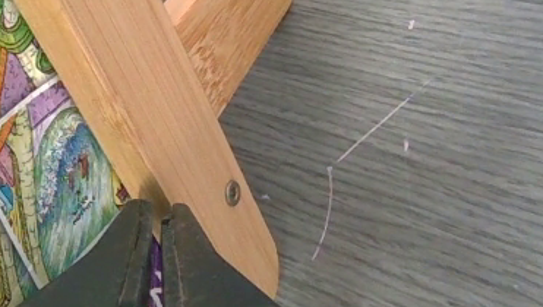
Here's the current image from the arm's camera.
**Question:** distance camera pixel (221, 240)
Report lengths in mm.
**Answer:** It's roughly 160mm from the lens.

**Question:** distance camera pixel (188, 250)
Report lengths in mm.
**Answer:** It's roughly 107mm from the lens.

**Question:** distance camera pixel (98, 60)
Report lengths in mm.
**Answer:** It's roughly 123mm from the lens.

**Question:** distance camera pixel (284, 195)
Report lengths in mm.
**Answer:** It's roughly 205mm from the lens.

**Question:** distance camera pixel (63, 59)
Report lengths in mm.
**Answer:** It's roughly 124mm from the lens.

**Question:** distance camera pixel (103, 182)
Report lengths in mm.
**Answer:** It's roughly 140mm from the lens.

